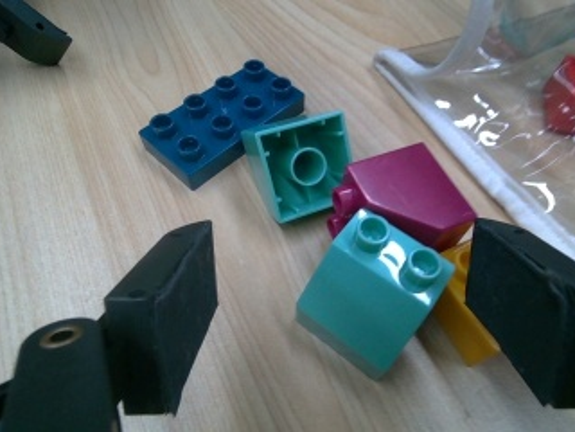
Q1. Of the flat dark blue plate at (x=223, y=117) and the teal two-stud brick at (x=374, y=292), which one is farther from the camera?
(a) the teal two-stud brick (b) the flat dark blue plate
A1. (b) the flat dark blue plate

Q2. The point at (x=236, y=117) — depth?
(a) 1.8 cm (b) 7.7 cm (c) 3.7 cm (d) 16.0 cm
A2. (d) 16.0 cm

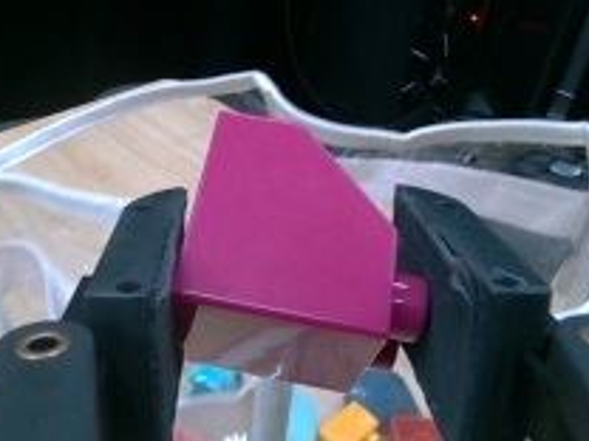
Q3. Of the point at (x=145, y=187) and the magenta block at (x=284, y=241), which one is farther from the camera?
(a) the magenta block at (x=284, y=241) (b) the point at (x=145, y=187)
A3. (b) the point at (x=145, y=187)

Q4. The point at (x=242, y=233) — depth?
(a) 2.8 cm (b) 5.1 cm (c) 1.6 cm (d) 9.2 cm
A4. (d) 9.2 cm

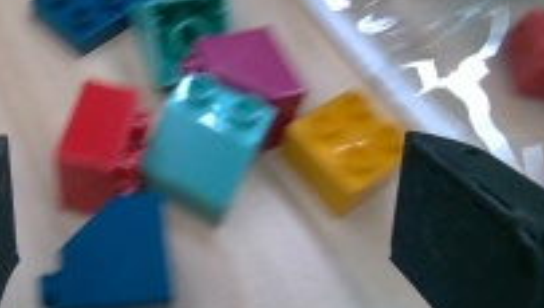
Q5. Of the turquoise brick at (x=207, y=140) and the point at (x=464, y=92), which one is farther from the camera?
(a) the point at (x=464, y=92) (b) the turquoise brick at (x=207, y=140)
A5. (a) the point at (x=464, y=92)

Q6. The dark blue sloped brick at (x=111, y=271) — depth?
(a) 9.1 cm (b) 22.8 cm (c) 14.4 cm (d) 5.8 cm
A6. (c) 14.4 cm

